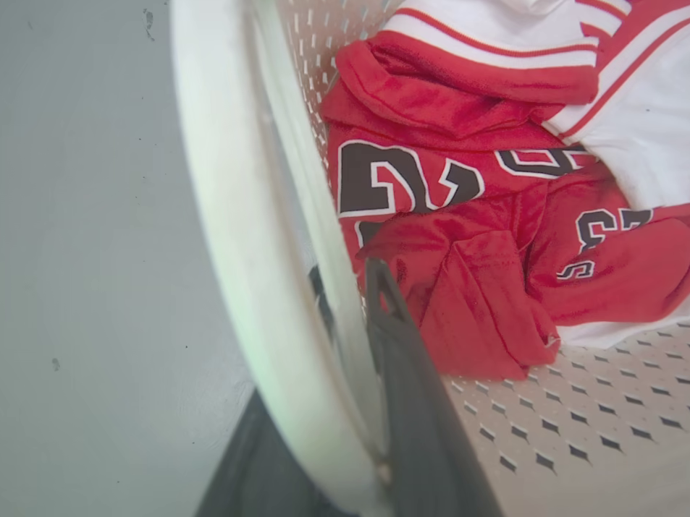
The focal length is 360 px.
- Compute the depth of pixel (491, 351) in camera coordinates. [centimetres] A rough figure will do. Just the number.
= 21
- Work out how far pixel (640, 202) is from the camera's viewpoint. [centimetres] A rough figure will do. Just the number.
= 20
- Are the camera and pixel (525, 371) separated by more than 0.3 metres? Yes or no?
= no
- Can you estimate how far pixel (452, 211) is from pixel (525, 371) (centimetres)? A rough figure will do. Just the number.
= 11
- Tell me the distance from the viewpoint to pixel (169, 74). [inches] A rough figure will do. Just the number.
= 17
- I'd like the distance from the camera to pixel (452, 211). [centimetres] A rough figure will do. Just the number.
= 22
